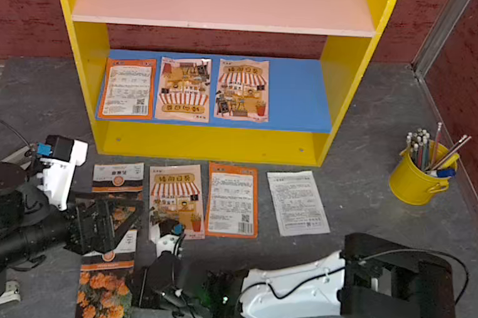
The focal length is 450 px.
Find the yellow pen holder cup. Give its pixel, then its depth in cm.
(415, 187), 91.1 cm
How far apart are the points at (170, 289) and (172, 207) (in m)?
0.332
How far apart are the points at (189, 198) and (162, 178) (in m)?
0.077
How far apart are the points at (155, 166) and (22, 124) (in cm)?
35.3
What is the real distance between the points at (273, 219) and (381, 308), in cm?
49.4
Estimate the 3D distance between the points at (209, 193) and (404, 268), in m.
0.524
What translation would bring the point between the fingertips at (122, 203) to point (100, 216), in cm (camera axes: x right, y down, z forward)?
-1.5, -0.1, -8.2
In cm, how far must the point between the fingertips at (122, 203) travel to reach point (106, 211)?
10.1
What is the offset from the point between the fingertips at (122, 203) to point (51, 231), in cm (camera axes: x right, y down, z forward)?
-7.0, 1.2, -10.4
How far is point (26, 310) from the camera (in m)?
0.834
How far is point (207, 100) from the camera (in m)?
0.966
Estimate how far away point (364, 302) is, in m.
0.466
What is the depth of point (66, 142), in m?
0.585
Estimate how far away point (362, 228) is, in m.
0.942
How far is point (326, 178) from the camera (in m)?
1.017
